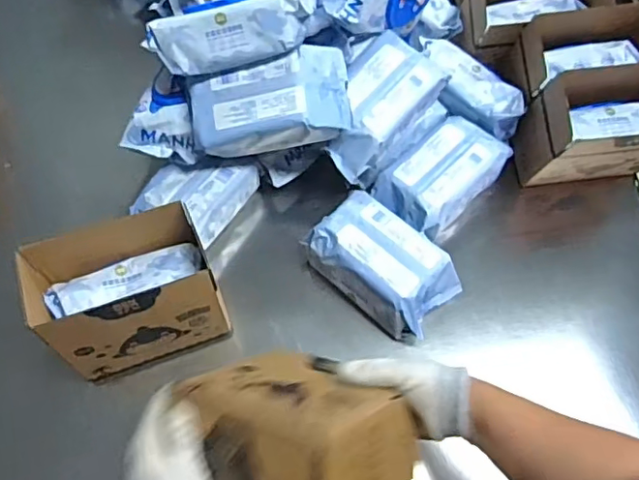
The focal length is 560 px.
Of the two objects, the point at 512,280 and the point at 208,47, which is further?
the point at 512,280

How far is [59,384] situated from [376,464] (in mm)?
422

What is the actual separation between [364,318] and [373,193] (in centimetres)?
17.5

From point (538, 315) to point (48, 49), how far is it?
0.859m

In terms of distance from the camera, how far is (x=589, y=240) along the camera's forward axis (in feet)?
2.663

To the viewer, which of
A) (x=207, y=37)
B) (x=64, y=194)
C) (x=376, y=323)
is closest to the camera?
(x=207, y=37)

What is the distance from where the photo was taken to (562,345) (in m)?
0.712

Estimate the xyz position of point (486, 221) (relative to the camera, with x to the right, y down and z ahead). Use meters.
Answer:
(0.248, -0.028, 0.831)

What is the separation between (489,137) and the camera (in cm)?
77.4

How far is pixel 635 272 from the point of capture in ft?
2.564

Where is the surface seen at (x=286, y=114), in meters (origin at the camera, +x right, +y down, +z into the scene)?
(-0.040, -0.150, 0.670)

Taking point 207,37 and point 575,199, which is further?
point 575,199

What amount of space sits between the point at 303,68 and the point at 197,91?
5.41 inches

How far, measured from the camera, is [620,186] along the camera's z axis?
33.50 inches

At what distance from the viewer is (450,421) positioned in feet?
1.736

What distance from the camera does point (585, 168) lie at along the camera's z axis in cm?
78.4

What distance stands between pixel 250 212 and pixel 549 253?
439 mm

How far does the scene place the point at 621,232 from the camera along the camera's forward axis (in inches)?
32.14

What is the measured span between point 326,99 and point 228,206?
199 millimetres

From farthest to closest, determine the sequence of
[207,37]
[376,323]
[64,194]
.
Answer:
[64,194] → [376,323] → [207,37]

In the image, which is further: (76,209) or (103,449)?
(76,209)

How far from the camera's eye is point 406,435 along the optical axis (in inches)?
21.79

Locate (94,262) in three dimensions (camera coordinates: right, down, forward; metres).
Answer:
(-0.267, 0.027, 0.665)
